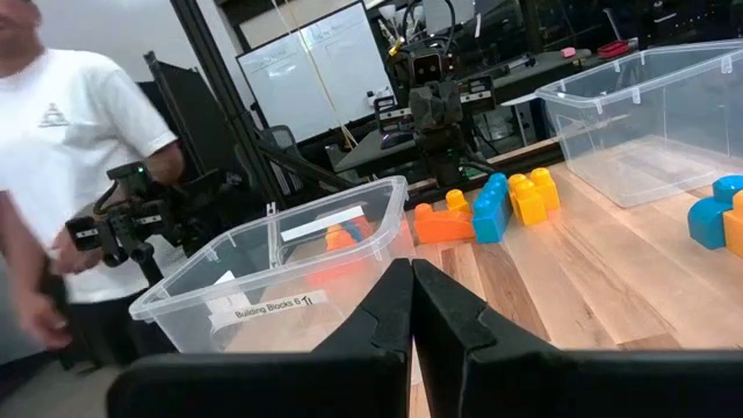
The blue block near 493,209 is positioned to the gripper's right.
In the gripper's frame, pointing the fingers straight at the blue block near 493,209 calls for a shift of 14.8 cm right and 12.8 cm down.
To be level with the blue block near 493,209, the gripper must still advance 39.2 cm.
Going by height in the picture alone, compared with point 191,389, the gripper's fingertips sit higher.
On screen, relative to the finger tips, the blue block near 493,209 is higher.
